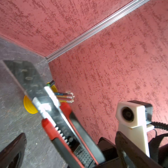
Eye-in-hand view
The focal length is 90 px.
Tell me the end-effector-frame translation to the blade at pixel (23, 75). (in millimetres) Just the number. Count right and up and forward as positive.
[-35, 60, 6]

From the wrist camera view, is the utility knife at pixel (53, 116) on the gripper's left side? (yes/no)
Yes

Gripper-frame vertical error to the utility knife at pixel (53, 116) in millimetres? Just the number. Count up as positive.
25

